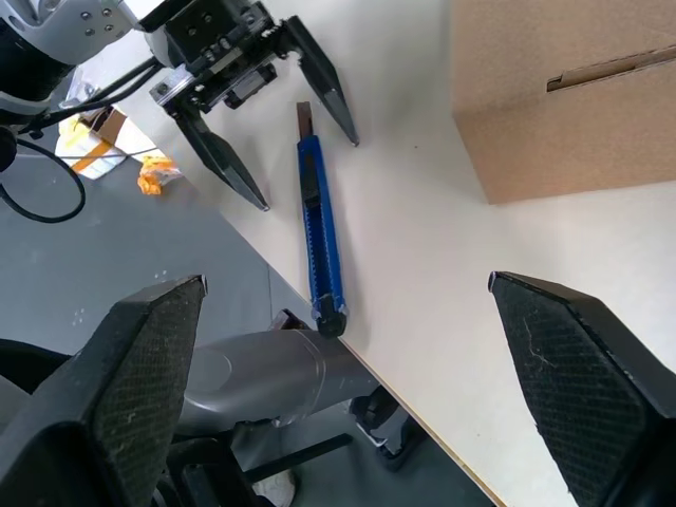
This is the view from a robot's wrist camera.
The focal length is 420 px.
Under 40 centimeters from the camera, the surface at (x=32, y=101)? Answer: Yep.
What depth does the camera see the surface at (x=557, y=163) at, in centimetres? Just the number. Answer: 15.9
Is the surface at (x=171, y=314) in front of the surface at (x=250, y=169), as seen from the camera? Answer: Yep.
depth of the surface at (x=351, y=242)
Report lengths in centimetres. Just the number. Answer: 21.0
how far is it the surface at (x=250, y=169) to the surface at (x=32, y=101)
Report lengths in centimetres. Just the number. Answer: 13.6
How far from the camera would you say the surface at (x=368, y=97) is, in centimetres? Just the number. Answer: 24.2
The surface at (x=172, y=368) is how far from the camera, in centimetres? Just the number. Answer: 8.2
